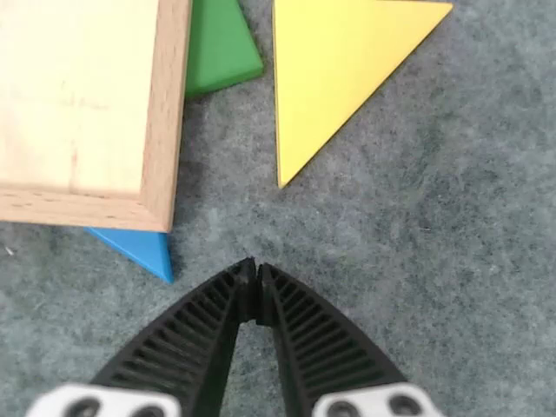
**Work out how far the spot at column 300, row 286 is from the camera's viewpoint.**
11.2 cm

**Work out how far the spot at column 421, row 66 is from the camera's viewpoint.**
15.1 cm

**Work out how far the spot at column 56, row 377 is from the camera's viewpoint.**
12.5 cm

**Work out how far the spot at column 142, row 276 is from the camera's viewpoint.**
13.1 cm

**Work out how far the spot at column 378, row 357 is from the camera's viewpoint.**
8.6 cm

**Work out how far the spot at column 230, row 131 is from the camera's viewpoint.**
13.9 cm

